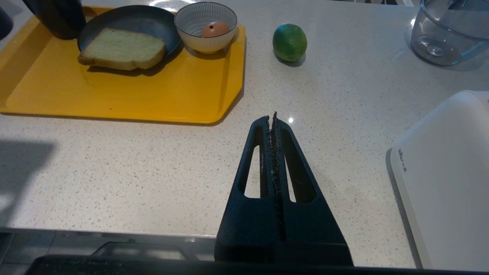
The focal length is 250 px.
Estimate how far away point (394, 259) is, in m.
0.314
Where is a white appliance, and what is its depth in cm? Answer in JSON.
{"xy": [443, 172], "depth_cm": 27.0}
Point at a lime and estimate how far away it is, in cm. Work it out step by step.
Position in the image: (289, 41)
Opposite edges: (288, 62), (291, 24)
Apparent size = √((291 − 288)² + (62 − 24)²) = 38 px
True size ≈ 7.1 cm
Distance = focal length × true size / apparent size = 250 × 7.1 / 38 = 46.7 cm
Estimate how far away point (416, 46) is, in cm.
52.8
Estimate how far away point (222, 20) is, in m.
0.495
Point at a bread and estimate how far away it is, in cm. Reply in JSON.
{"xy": [122, 48], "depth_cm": 44.8}
